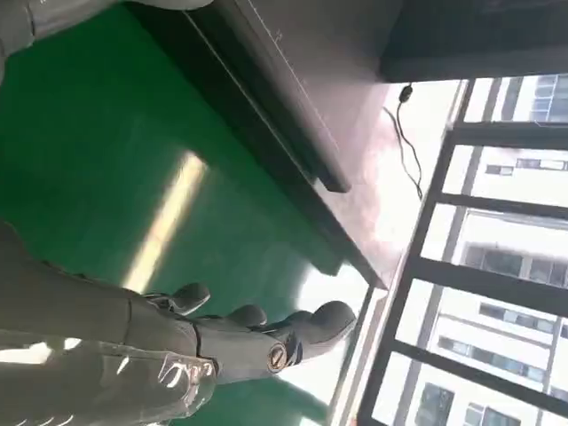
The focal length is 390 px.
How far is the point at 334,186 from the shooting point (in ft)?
1.488

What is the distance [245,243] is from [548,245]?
2503 millimetres

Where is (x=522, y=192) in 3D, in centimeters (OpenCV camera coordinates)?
(153.1, -13.4, 259.0)

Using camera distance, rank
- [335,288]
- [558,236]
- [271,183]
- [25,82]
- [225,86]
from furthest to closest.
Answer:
[558,236], [335,288], [271,183], [225,86], [25,82]

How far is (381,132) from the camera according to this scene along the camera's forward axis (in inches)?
22.32

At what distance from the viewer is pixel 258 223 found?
486 millimetres

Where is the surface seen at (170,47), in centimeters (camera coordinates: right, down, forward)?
(-9.7, -14.2, 32.3)

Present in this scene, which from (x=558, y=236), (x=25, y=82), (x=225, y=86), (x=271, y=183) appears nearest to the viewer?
(x=25, y=82)

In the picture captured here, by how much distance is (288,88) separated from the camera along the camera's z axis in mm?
335

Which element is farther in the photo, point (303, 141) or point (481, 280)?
point (481, 280)

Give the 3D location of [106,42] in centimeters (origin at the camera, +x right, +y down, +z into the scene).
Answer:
(-13.7, -13.2, 28.6)

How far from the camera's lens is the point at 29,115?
0.248 m

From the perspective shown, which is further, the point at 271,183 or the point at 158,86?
the point at 271,183

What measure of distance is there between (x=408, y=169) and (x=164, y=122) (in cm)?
50.4

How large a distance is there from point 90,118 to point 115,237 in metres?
0.100

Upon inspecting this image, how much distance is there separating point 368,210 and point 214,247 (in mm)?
269

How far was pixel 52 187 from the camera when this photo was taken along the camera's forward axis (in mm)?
268

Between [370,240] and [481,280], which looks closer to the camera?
[370,240]

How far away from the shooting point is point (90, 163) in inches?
11.42

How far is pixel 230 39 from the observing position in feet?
0.961

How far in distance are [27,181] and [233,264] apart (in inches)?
10.01

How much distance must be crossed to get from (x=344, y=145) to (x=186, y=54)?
19.7 centimetres

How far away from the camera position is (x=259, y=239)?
1.624ft
